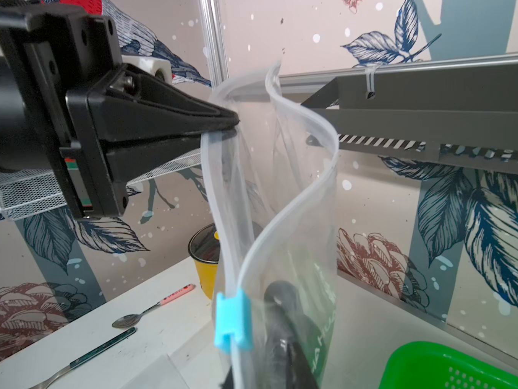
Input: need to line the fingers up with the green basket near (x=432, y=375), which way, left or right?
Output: Right.
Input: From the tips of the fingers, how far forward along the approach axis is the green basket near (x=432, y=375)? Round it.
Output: Roughly 16 centimeters.
